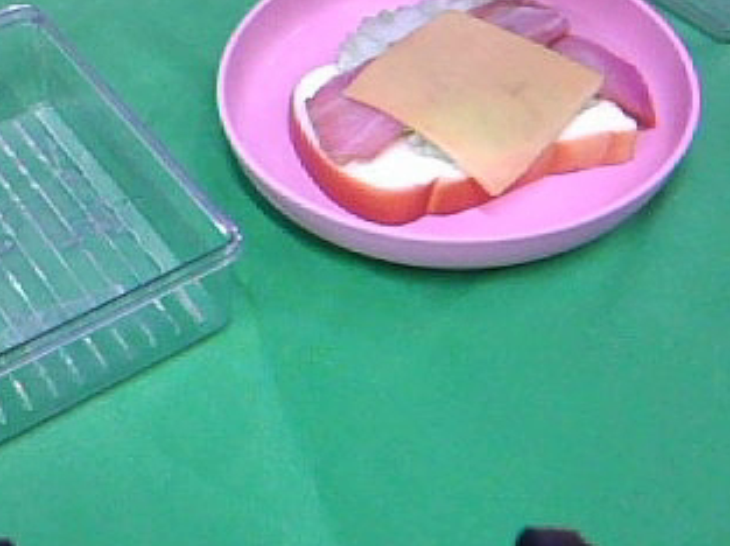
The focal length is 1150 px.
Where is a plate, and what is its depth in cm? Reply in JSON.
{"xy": [297, 26], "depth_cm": 56.5}
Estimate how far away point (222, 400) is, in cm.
44.3
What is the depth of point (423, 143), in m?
0.49
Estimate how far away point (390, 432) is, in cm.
42.9
